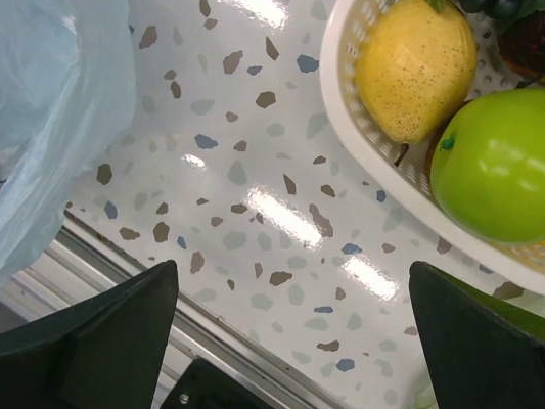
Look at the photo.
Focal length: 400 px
Would pulling the yellow fruit at (x=416, y=63) to the right bring it closer to the centre of the photo?
No.
Which way should the wrist camera pan, left or right, to bring the yellow fruit at (x=416, y=63) to the middle of the image?
Right.
